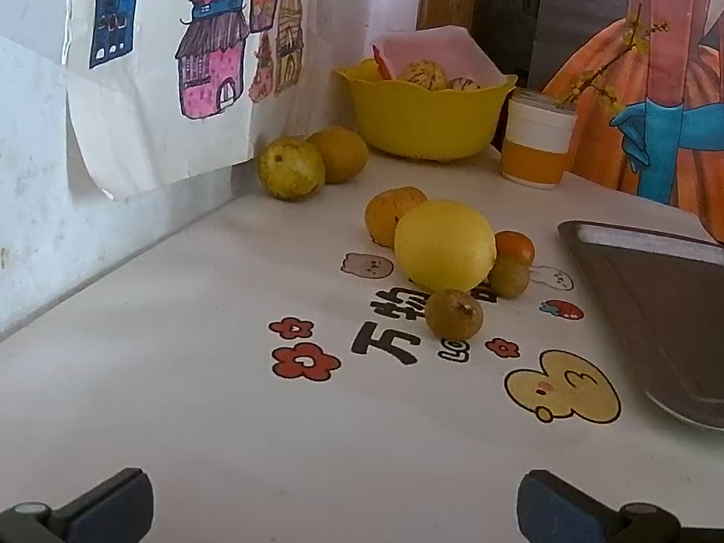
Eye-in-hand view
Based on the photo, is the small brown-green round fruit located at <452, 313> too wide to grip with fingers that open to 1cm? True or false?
true
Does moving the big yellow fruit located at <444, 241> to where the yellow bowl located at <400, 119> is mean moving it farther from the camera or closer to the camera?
farther
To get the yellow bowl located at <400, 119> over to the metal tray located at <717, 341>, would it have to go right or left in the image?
right
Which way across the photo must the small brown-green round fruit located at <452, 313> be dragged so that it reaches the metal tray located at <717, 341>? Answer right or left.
right
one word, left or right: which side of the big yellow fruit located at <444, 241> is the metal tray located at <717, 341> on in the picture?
right
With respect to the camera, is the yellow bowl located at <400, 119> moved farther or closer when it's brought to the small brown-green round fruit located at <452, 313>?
closer
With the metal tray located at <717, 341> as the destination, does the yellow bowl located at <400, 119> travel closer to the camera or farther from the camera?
closer
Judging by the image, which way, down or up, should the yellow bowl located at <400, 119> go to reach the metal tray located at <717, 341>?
down
